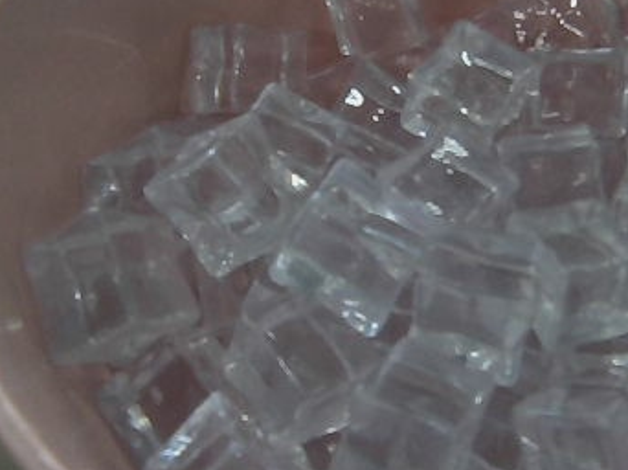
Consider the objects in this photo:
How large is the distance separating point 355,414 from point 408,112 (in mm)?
78

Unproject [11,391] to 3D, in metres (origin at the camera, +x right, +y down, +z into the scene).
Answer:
(-0.043, 0.023, 0.130)

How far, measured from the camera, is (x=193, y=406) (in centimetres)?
18.4

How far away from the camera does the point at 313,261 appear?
0.602ft

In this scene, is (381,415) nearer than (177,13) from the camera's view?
Yes

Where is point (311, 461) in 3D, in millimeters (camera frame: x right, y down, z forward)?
(0, 44, 170)

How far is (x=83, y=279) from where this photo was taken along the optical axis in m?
0.179

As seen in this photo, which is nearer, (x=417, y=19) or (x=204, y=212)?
(x=204, y=212)

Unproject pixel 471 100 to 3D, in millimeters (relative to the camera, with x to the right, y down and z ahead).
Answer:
(39, -34, 208)

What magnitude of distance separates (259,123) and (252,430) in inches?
2.74

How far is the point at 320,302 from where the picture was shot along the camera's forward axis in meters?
0.183

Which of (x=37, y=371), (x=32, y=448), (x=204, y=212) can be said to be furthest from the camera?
(x=204, y=212)

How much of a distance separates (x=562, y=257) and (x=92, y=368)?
0.100m

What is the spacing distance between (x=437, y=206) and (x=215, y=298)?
0.173 ft

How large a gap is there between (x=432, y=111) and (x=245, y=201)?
53mm

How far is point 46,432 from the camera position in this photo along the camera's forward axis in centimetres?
13.2

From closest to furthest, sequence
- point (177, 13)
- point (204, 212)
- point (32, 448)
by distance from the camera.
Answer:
1. point (32, 448)
2. point (204, 212)
3. point (177, 13)

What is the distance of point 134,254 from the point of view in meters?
0.183

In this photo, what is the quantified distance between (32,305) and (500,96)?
118mm

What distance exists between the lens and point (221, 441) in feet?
0.546

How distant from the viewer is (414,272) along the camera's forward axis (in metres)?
0.180

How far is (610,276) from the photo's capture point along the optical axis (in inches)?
6.85

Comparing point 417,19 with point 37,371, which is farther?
point 417,19
